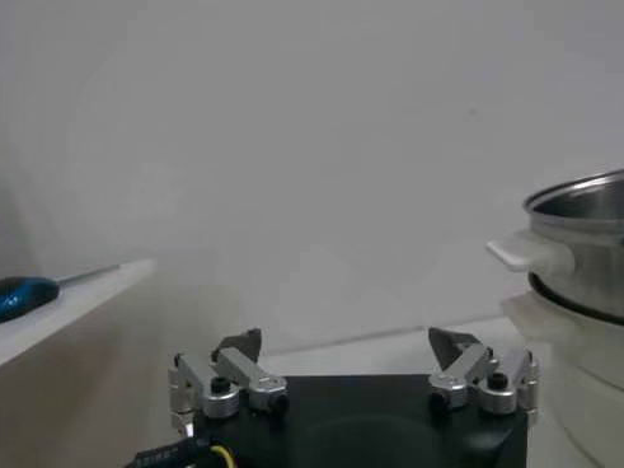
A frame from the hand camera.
Guess how far the surface at 464,205 is from the lens. [inches]
approx. 24.7 inches
Distance of the surface at 104,107 from the lens, in inches?
approx. 25.8 inches
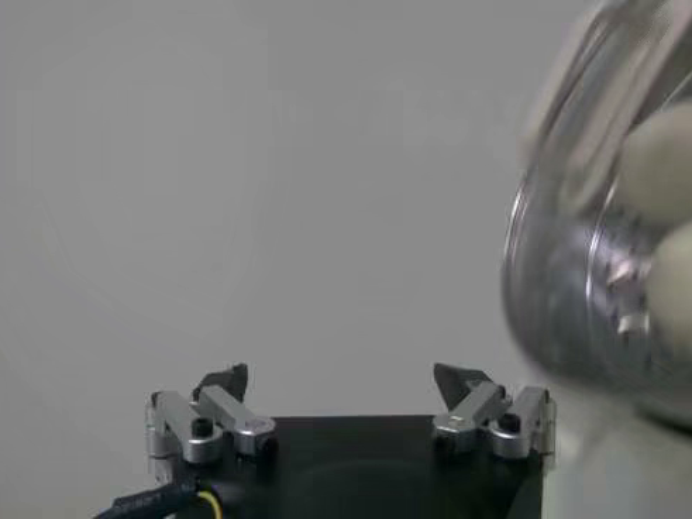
Guess how far the baozi @ 687,155 is from the lens. [inches]
approx. 11.3 inches
Distance of the surface at 42,140 from the lens, in inches?
approx. 22.1 inches
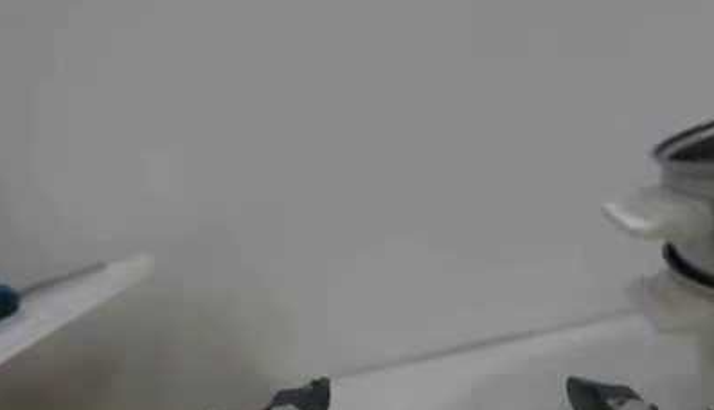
Guess how far the surface at 31,27 is from the lens. [inches]
approx. 27.3 inches
Distance of the surface at 357,254 from the lens, in inches?
approx. 26.9 inches
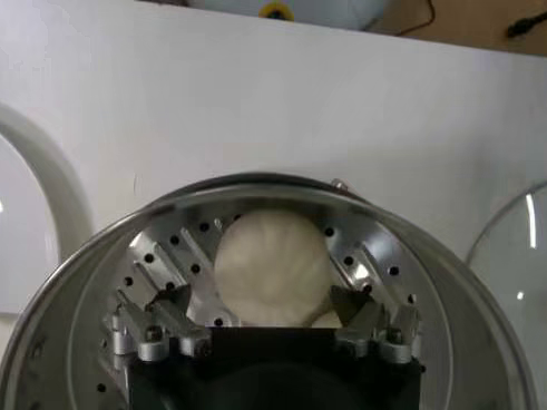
Guess how far the baozi @ 272,267 is from the lens. [inches]
approx. 8.4 inches
Distance of the surface at 293,204 from the lens, in inches?
approx. 9.4 inches
